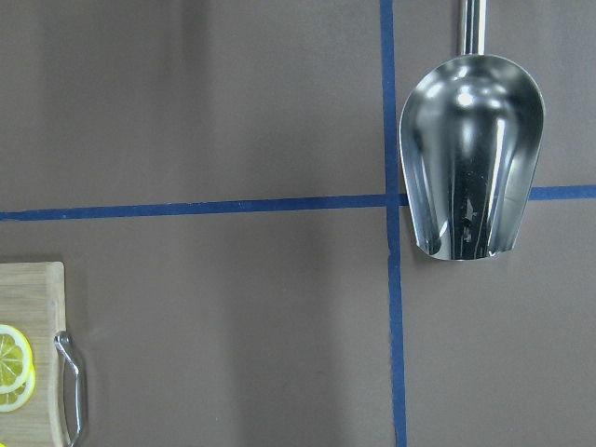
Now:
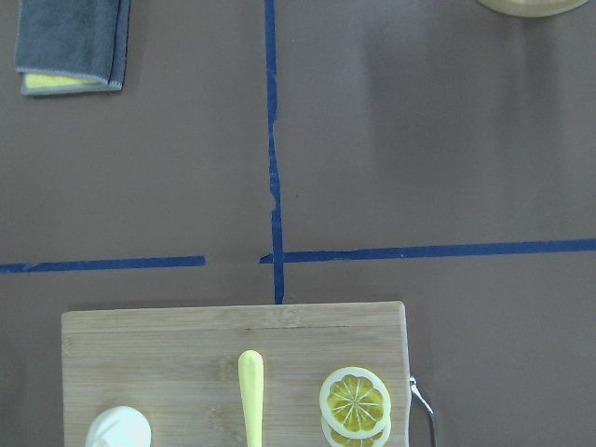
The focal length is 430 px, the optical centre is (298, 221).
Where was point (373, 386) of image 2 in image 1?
[15, 343]
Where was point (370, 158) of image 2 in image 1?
[38, 120]
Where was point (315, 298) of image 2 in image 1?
out of view
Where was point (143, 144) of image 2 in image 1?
out of view
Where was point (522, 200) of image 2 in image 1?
[171, 163]
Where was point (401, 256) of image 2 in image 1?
[64, 217]
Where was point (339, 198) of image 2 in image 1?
[10, 160]
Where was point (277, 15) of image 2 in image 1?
out of view
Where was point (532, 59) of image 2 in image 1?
[186, 21]
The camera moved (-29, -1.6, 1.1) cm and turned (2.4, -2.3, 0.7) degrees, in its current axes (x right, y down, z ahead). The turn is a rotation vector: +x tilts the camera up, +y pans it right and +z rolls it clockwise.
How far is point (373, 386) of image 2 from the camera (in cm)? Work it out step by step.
In image 1: (15, 343)
Lens distortion: small
Corrected for the turn = (15, 343) rotated by (-2.4, 2.3, -0.7) degrees = (37, 363)
Shift in x = 37 - 373 = -336 px
Pixels from centre = 37 - 298 = -261 px
Depth = (focal length * move right - pixels from centre * move ahead) / shift = (430 * (-29) - (-261) * 1.1) / (-336) = (-12470 - (-287.1)) / (-336) = -12182.9 / (-336) = 36.3 cm
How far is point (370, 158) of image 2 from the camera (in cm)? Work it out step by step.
In image 1: (38, 120)
Lens distortion: small
Corrected for the turn = (38, 120) rotated by (-2.4, 2.3, -0.7) degrees = (62, 144)
Shift in x = 62 - 370 = -308 px
Pixels from centre = 62 - 298 = -236 px
Depth = (focal length * move right - pixels from centre * move ahead) / shift = (430 * (-29) - (-236) * 1.1) / (-308) = (-12470 - (-259.6)) / (-308) = -12210.4 / (-308) = 39.6 cm
